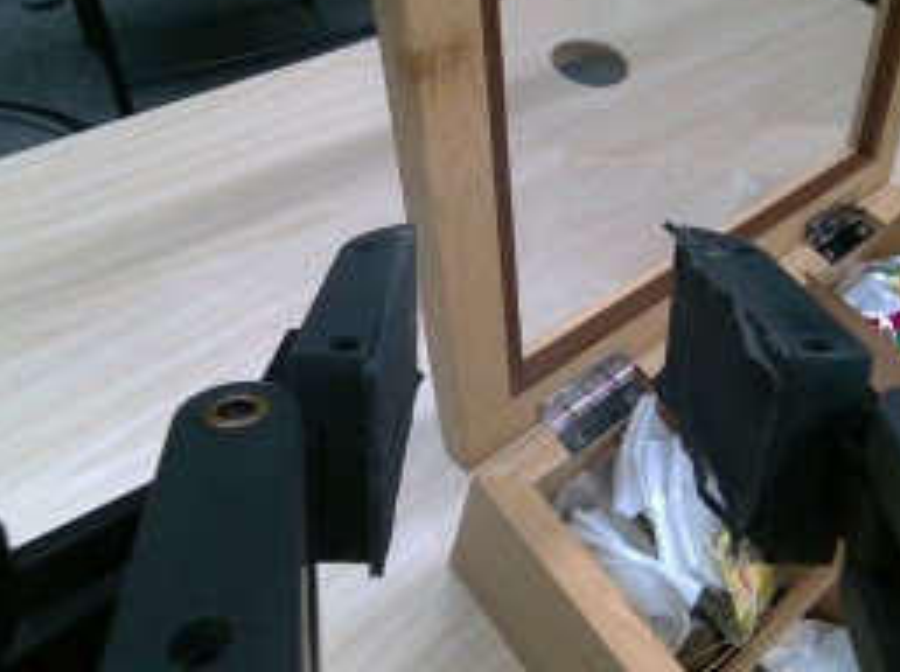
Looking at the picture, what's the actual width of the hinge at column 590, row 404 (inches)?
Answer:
0.7 in
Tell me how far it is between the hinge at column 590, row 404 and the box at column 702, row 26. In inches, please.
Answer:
4.6 in
